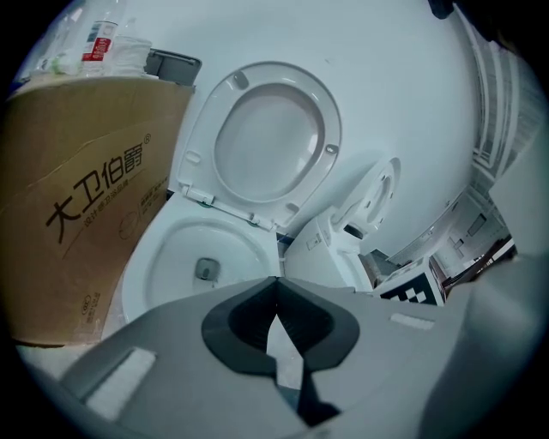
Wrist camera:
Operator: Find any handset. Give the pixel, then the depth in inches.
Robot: not found
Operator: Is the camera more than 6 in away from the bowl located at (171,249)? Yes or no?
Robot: yes
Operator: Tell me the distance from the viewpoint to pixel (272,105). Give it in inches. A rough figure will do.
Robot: 9
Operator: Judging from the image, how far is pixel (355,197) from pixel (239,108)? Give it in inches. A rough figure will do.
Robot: 24
